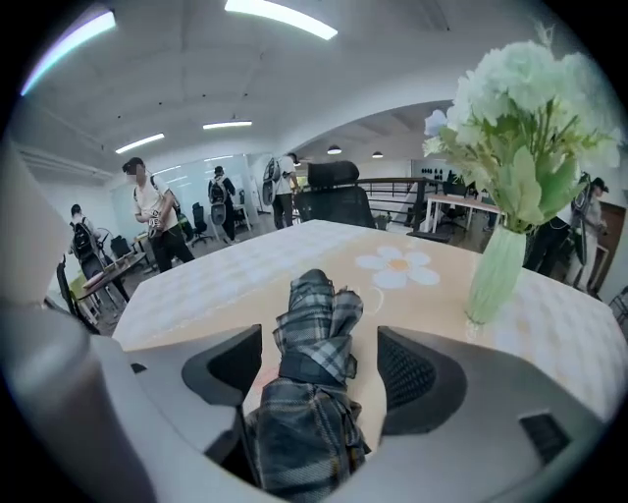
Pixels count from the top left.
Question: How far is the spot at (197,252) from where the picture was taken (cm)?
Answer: 294.0 centimeters.

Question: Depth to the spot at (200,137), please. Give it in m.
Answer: 2.934 meters.

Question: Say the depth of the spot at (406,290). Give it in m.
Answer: 0.232 meters.

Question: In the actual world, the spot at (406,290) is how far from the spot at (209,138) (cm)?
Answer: 546.9 centimeters.

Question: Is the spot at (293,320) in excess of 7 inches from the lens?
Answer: No.

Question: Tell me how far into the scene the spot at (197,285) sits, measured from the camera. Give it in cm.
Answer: 31.6 centimeters.

